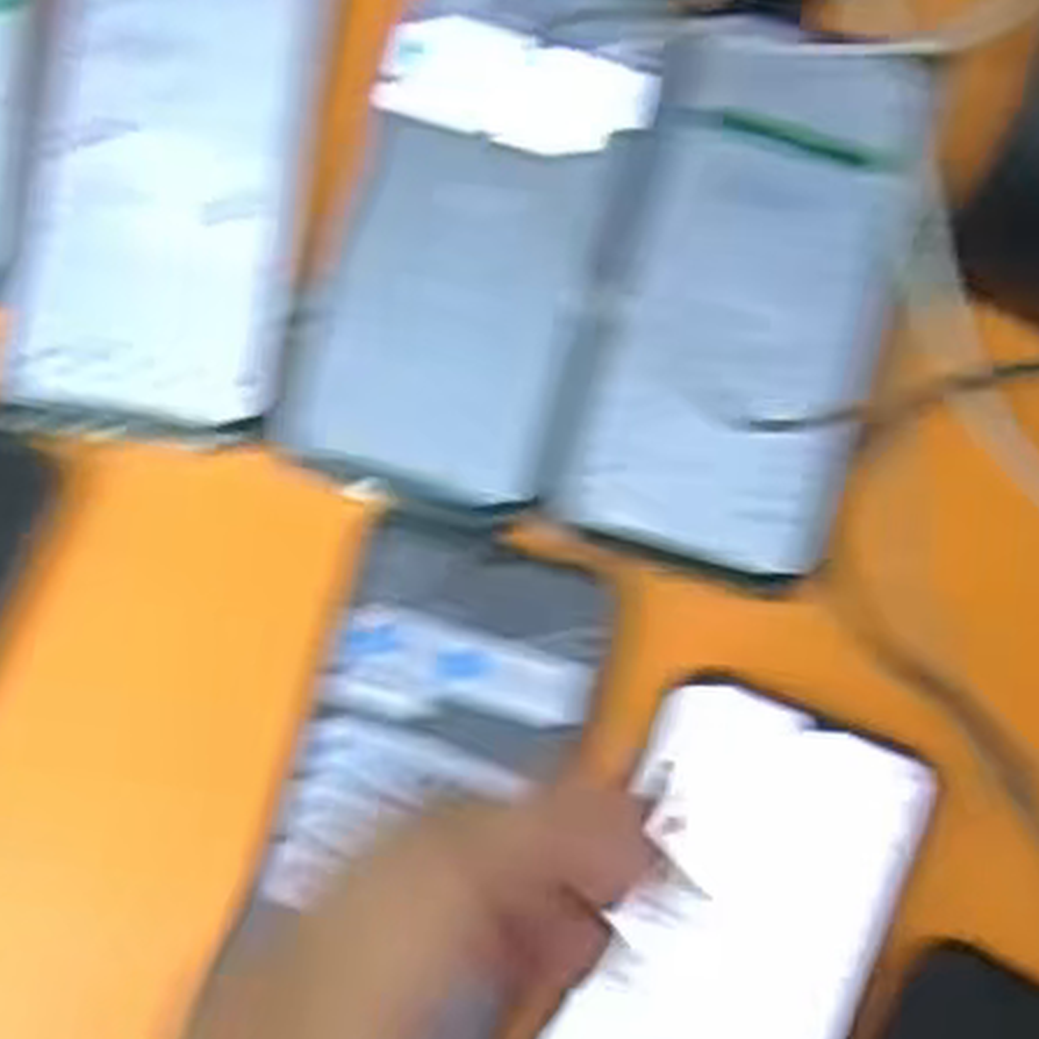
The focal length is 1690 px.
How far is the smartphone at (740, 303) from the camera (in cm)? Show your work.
Opposite edges: (824, 46), (673, 556)
Real span parallel to the image plane ≈ 15.6 cm
Span in the image = √((824 - 673)² + (556 - 46)²) = 532 px
Depth = focal length × real span / span in the image = 1690 × 15.6 / 532 = 49.6 cm
